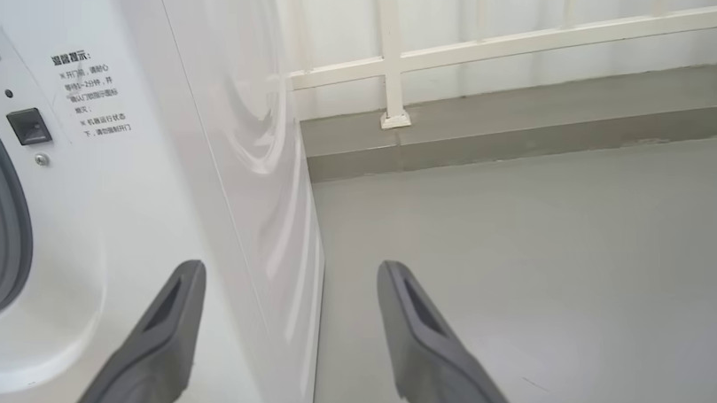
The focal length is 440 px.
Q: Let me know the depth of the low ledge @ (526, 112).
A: 116.3 cm
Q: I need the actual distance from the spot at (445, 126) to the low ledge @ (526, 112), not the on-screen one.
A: 19.3 cm
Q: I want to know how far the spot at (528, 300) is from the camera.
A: 72.0 cm
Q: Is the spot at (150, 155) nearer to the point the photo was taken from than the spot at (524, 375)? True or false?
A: true
